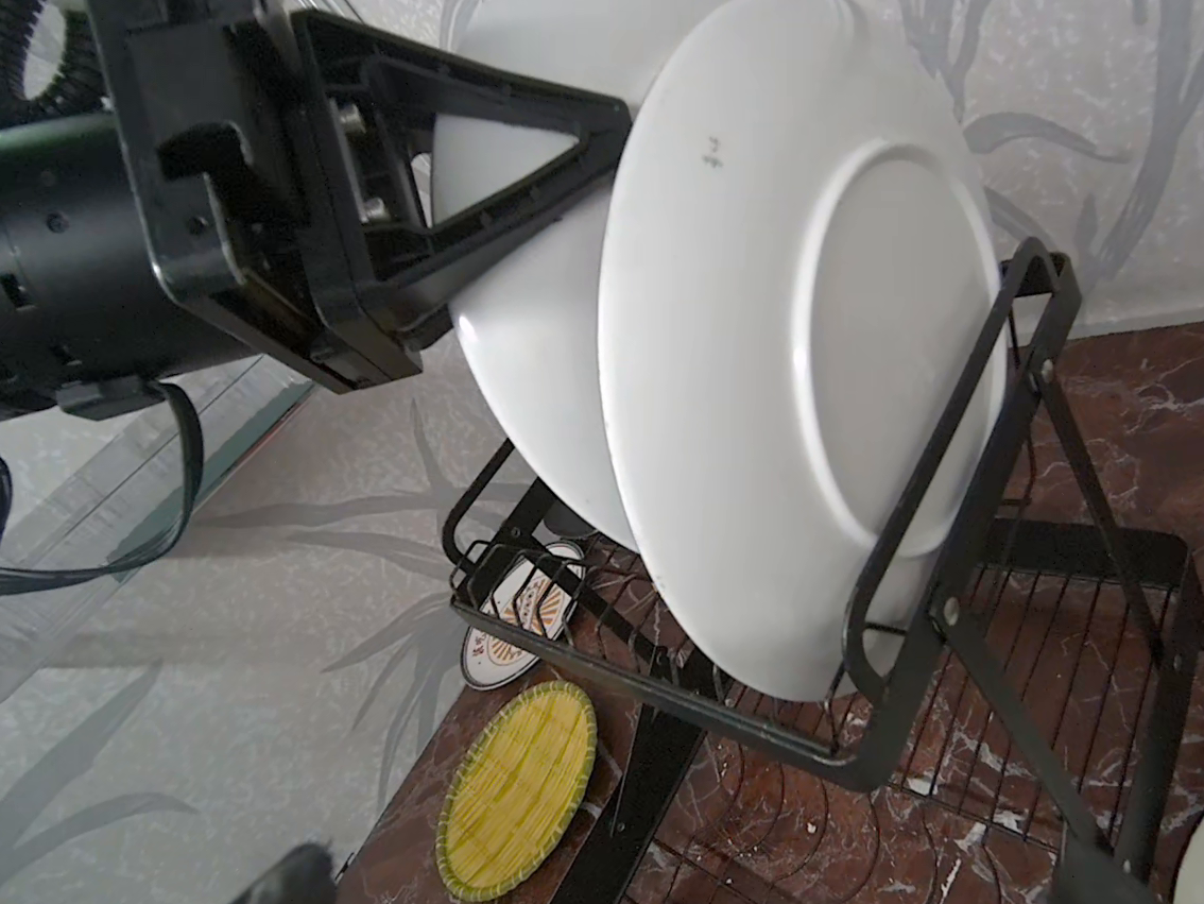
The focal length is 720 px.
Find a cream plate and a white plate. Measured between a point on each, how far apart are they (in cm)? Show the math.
Cream plate: at (601, 0), depth ≈ 20.0 cm
White plate: at (800, 248), depth ≈ 17.7 cm
Gap across the image ≈ 8.8 cm
Depth gap = 20.0 − 17.7 = 2.3 cm
Total distance = √(gap across the image² + depth gap²) = √(8.8² + 2.3²) = 9.1 cm
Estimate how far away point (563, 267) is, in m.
0.183
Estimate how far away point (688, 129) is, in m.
0.167
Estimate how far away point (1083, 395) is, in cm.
55.0
